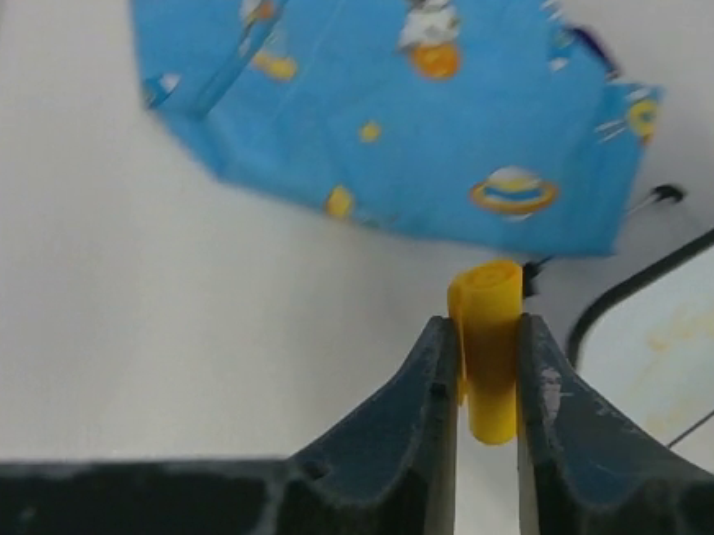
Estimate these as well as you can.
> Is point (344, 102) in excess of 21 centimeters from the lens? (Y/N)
Y
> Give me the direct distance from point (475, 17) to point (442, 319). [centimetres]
37.7 centimeters
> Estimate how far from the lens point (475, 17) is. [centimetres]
46.2 centimeters
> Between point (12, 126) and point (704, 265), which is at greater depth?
point (12, 126)
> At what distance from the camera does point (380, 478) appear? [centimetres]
7.2 centimeters
